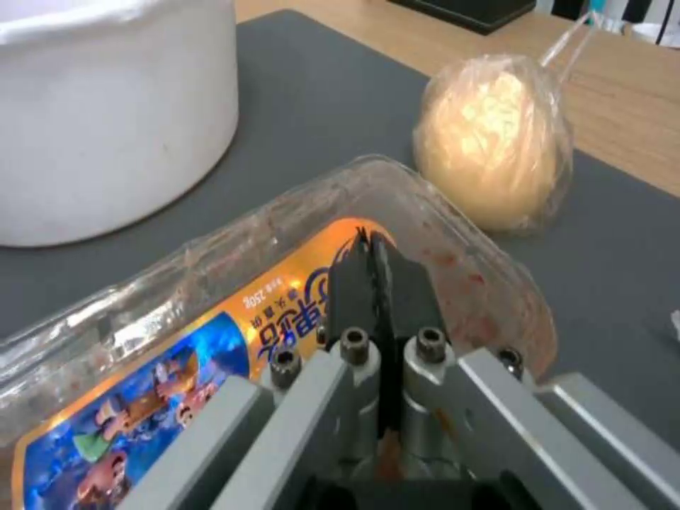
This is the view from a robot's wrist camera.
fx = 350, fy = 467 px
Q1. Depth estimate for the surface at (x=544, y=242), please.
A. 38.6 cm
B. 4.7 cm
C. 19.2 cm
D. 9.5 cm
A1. C

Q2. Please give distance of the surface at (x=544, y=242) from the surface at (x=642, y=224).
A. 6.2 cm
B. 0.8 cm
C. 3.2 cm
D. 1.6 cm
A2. A

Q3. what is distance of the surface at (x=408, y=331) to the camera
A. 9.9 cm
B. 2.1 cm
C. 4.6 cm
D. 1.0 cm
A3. A

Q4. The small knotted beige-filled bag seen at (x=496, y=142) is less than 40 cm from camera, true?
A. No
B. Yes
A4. B

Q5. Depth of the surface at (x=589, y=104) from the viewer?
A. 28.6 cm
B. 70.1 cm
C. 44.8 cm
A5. A

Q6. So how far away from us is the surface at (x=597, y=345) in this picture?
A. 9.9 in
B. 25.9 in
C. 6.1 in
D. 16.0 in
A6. C

